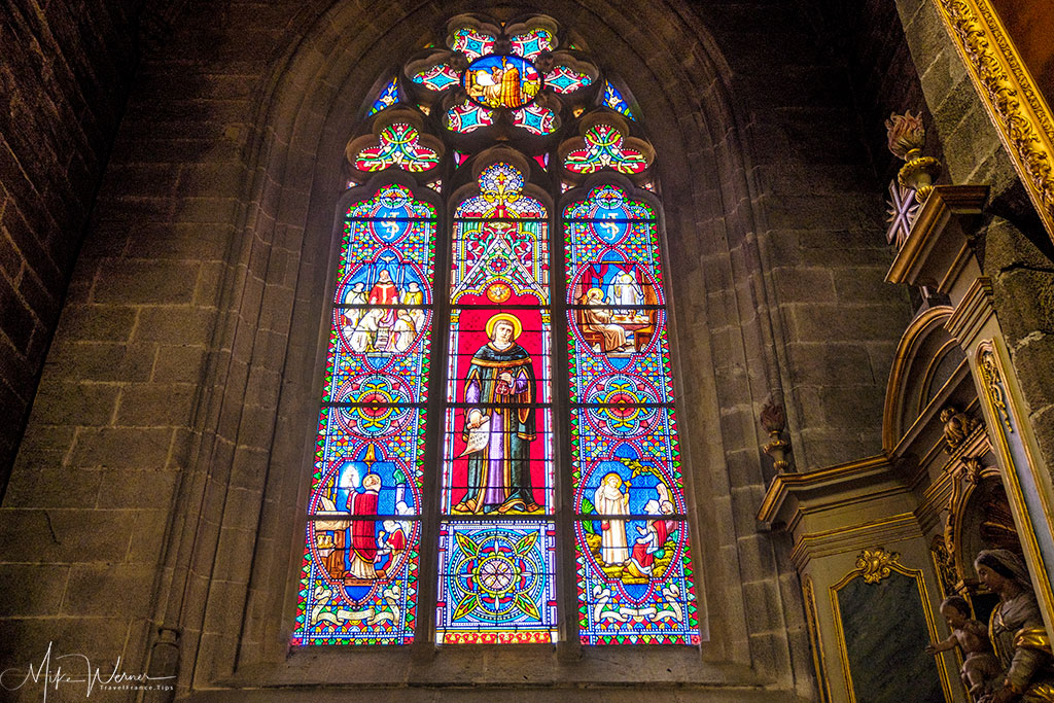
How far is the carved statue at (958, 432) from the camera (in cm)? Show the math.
Opposite edges: (974, 418), (949, 451)
Physical size ≈ 17.7 cm
Size in the image = √((974 - 949)² + (451 - 418)²) = 41 px
Focal length ≈ 1100 px
Distance = focal length · physical size / size in the image = 1100 · 17.7 / 41 = 474.9 cm
